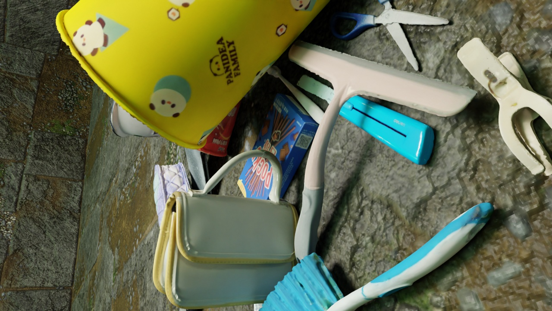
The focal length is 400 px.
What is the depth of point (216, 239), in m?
0.42
